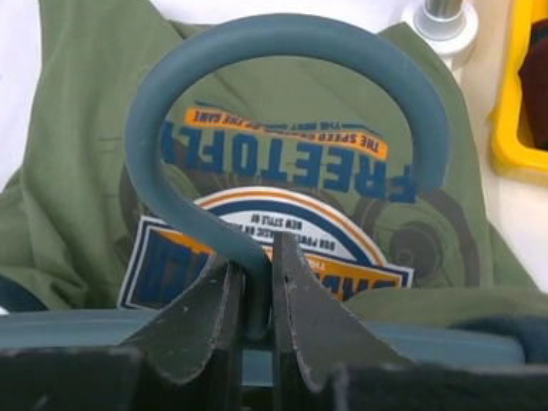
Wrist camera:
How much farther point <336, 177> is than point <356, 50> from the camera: 10in.
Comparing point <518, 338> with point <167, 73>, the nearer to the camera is point <167, 73>.
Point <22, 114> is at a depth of 17in.
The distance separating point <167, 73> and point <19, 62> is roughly 16in.
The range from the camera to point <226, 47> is 3in.
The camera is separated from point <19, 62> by 17in.
